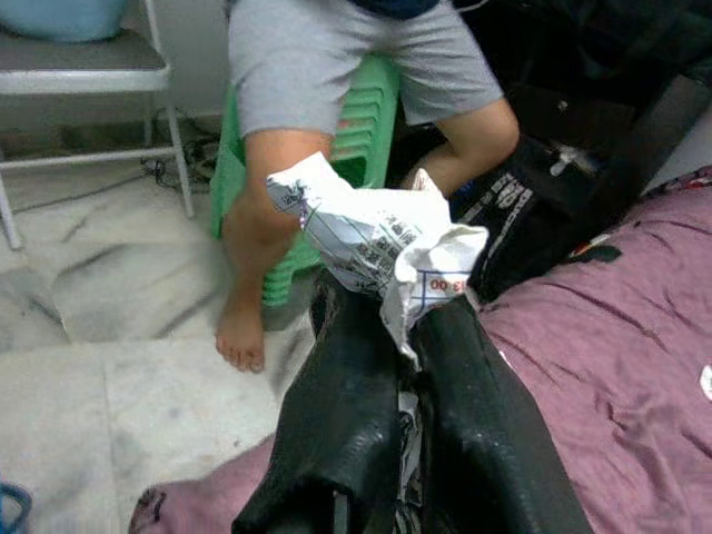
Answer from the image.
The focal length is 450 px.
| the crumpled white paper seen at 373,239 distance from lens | 7.0 cm |
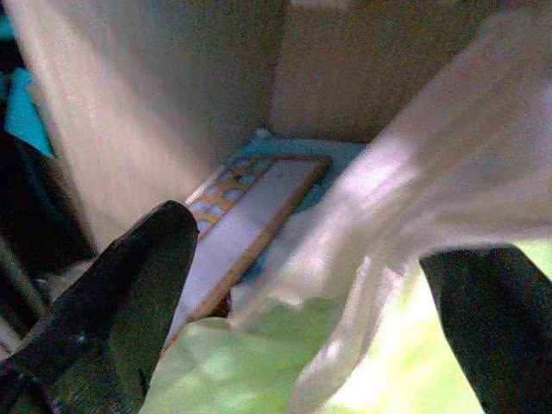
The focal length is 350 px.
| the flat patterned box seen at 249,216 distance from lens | 49.5 cm |
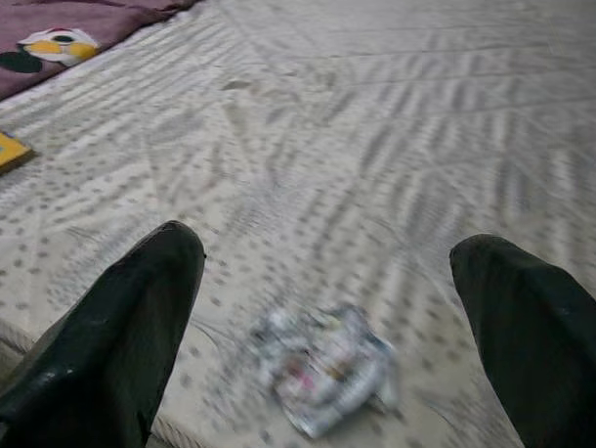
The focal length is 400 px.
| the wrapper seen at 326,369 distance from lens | 25.7 cm |
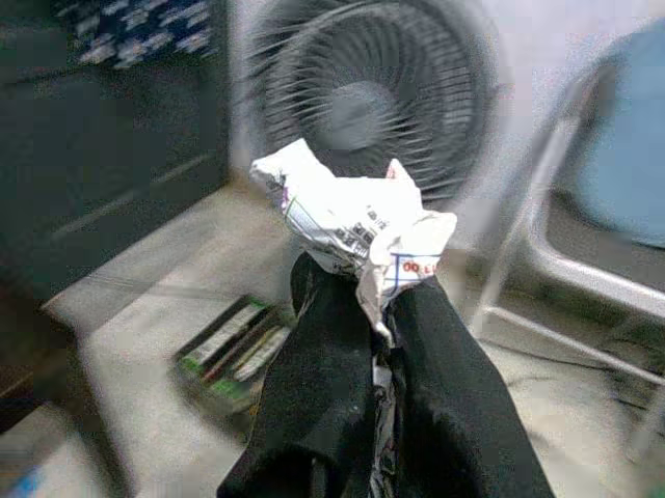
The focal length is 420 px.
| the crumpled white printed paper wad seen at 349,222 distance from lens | 7.0 cm |
